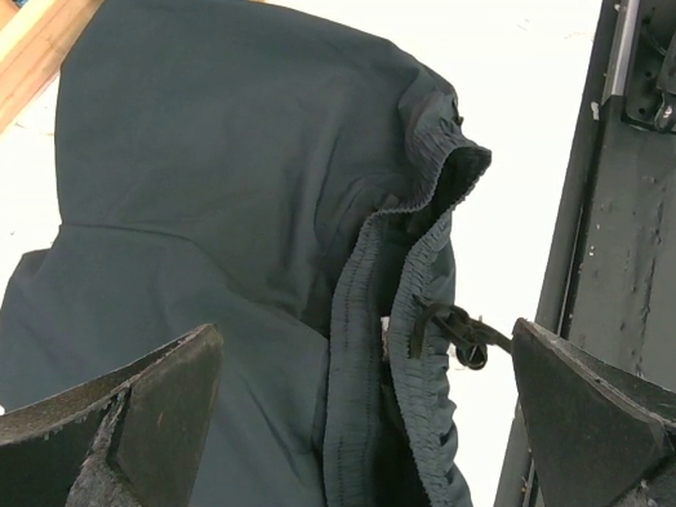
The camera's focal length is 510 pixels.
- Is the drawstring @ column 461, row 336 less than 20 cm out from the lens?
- no
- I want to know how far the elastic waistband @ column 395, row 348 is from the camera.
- 35.6 cm
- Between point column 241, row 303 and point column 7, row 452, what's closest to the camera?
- point column 7, row 452
